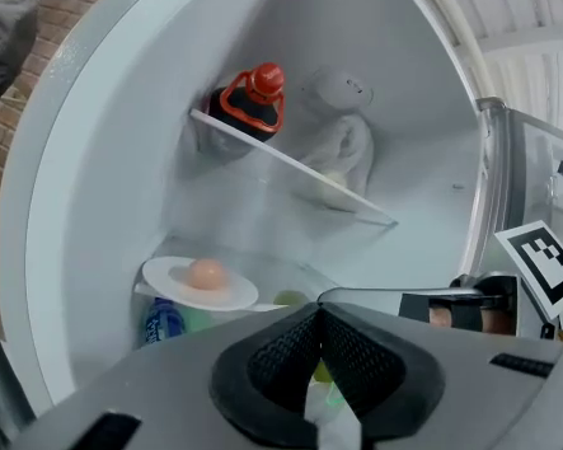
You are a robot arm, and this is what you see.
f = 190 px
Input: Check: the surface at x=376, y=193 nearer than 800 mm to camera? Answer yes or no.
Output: Yes.
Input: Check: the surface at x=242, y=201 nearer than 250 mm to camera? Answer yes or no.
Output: No.
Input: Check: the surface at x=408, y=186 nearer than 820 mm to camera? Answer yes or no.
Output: Yes.
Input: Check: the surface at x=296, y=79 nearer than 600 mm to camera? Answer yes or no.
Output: Yes.
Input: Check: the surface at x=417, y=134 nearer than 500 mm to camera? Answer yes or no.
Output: Yes.
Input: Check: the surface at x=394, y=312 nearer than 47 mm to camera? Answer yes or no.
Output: No.
